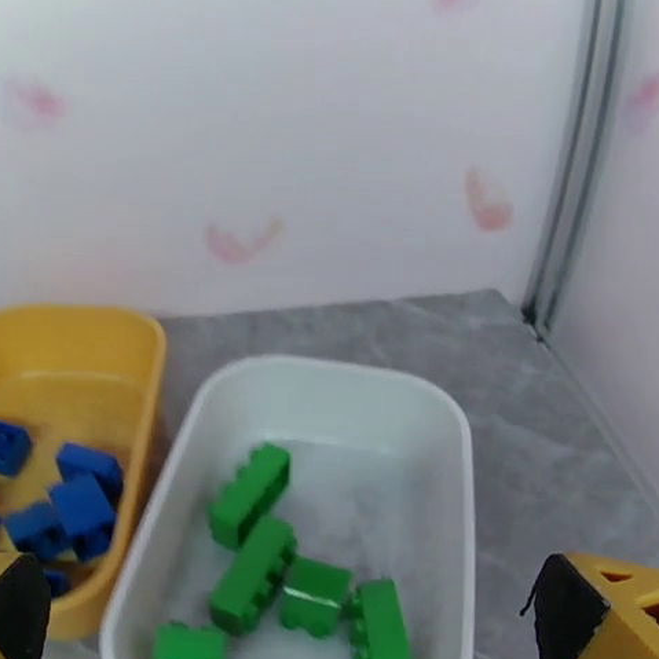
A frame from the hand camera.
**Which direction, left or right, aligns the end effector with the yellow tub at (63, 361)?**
left

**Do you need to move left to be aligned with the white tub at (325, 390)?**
nope

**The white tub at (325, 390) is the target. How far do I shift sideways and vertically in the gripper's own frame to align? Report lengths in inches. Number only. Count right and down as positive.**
[0.9, 5.2]

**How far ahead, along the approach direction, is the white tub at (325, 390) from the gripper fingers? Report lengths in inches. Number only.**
9.9

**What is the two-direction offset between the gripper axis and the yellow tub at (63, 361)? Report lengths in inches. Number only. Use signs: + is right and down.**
[-6.9, 5.8]

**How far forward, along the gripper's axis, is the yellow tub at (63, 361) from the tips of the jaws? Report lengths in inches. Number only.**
12.0

